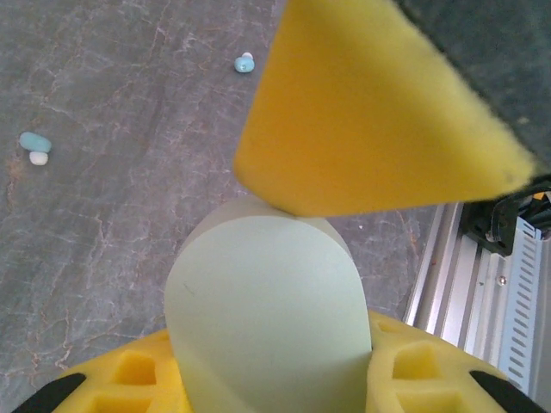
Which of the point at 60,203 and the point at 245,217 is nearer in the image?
the point at 245,217

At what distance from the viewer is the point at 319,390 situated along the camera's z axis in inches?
2.65

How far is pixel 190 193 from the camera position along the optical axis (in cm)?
30.3

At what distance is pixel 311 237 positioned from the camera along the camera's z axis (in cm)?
6.3

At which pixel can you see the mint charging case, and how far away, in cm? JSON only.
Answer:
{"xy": [268, 317], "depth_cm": 6.4}

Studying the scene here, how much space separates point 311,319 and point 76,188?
0.880ft

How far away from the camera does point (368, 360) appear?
6.8cm

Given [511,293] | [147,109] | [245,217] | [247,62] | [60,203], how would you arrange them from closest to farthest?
[245,217], [60,203], [147,109], [247,62], [511,293]

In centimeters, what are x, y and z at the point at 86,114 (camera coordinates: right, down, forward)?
(-16.3, -8.1, 29.6)

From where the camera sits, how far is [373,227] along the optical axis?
35.3 centimetres

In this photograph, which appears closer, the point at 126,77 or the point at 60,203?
the point at 60,203

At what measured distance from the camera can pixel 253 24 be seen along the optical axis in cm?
39.6

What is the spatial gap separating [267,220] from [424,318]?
0.332 meters

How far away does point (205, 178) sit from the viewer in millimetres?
311

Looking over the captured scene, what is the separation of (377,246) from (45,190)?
0.304 m

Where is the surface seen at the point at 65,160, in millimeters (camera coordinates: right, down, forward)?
(-170, -39, 277)

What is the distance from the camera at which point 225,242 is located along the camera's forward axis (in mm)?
62

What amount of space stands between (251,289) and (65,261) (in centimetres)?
24.4
